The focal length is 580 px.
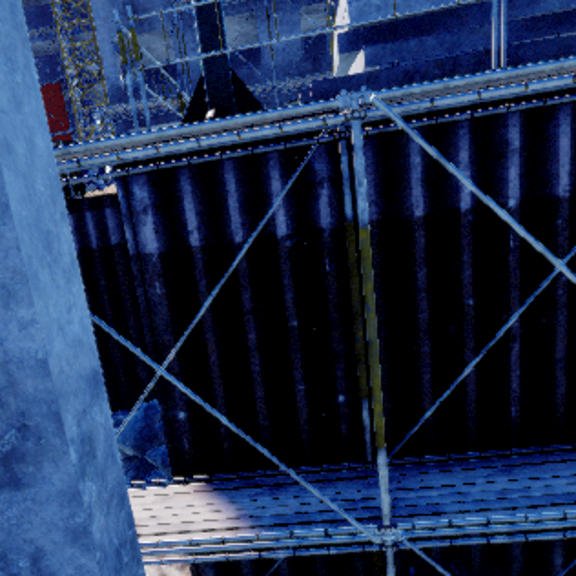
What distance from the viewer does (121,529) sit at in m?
3.01

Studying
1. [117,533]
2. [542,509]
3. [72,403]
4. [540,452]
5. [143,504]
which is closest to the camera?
[72,403]

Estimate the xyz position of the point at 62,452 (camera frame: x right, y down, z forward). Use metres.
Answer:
(-1.05, 0.77, 2.55)

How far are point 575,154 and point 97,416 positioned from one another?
19.3ft

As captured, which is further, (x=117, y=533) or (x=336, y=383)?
(x=336, y=383)

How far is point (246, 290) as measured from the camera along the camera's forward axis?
22.7 ft

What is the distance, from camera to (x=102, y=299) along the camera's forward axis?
1513 cm

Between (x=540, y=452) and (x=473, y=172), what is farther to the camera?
(x=540, y=452)

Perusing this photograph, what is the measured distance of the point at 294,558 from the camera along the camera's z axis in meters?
7.47

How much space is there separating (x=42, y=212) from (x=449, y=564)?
6.95 m

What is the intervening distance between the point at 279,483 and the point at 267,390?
115 centimetres

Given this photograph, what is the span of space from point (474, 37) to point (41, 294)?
903 centimetres

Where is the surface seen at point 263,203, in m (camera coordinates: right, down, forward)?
(-0.31, -0.91, 6.91)

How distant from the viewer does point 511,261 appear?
22.5 feet

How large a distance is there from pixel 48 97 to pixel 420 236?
51998mm

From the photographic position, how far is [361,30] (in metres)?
10.0

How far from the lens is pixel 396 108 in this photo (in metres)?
5.07

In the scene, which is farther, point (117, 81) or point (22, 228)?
point (117, 81)

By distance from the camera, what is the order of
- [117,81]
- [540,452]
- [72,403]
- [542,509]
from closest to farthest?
[72,403] → [542,509] → [540,452] → [117,81]

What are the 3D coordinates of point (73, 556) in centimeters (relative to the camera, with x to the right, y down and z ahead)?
(-106, 133, 262)

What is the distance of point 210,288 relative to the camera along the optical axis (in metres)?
6.96

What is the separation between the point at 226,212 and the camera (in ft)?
22.5

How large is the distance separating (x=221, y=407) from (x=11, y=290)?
16.1 feet
